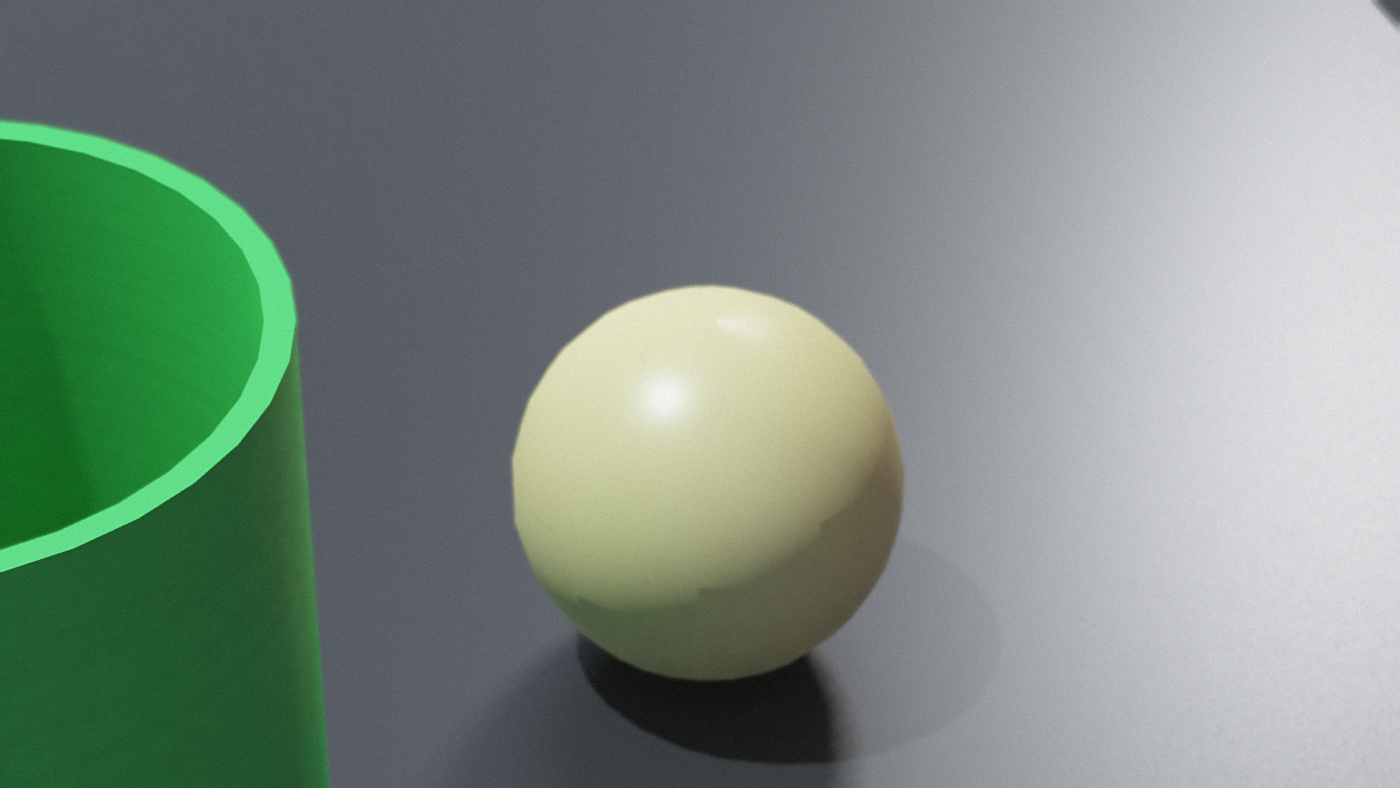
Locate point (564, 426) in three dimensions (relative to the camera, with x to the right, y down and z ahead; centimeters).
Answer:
(-1.6, 0.4, 50.5)

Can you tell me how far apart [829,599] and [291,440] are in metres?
0.102

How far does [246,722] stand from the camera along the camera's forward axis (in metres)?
0.424

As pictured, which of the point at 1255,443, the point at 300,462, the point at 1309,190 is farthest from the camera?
the point at 1309,190

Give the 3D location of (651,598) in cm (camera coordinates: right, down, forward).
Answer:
(-0.6, 2.3, 50.2)

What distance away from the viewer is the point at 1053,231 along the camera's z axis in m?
0.606

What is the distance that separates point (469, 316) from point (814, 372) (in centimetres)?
9.6

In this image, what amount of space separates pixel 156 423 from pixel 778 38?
204 mm

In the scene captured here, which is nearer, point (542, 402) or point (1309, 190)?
point (542, 402)

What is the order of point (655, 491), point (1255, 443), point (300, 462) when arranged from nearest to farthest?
point (300, 462)
point (655, 491)
point (1255, 443)

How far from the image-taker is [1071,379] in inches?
22.71

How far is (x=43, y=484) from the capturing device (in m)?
0.477

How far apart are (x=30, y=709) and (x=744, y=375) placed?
0.405 ft

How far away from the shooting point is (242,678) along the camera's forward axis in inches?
16.57

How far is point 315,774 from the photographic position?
17.56 inches

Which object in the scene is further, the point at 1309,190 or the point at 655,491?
the point at 1309,190

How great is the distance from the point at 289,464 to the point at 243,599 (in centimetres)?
1.4

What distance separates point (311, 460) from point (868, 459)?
90 mm

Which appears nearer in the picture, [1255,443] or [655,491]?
[655,491]

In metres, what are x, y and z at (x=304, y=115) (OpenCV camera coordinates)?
(-0.057, -0.040, 0.631)

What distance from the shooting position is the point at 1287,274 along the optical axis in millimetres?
597

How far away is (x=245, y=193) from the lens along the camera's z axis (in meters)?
0.615

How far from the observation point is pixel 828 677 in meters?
0.527
